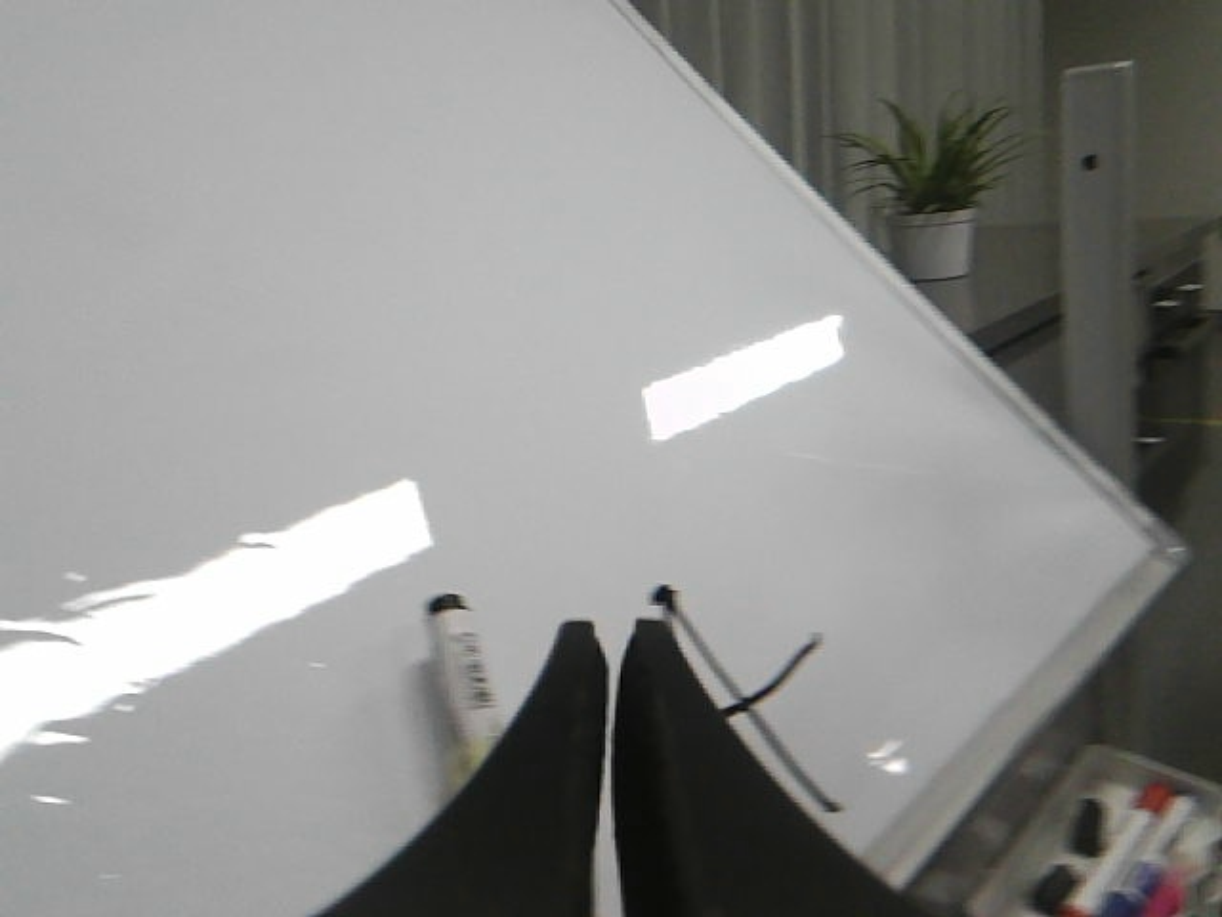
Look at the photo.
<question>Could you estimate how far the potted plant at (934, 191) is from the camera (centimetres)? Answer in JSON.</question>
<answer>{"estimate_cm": 187.1}</answer>
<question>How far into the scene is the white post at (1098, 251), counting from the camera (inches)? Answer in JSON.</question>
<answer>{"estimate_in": 22.6}</answer>
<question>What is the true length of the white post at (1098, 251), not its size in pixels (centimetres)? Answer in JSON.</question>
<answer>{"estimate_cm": 24.6}</answer>
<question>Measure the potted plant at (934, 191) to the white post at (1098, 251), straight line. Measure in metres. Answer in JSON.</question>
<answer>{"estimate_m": 1.388}</answer>
